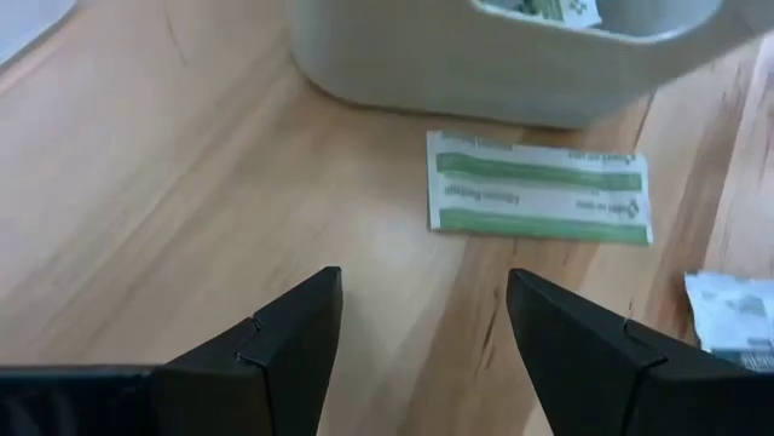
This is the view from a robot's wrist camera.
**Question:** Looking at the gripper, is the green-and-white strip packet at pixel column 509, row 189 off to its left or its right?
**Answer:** Right.

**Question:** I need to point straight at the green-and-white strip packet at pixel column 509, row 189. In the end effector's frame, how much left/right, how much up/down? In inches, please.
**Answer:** 1.2 inches right and 0.8 inches up.

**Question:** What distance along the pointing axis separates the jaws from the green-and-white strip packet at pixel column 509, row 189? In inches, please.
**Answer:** 1.2 inches.

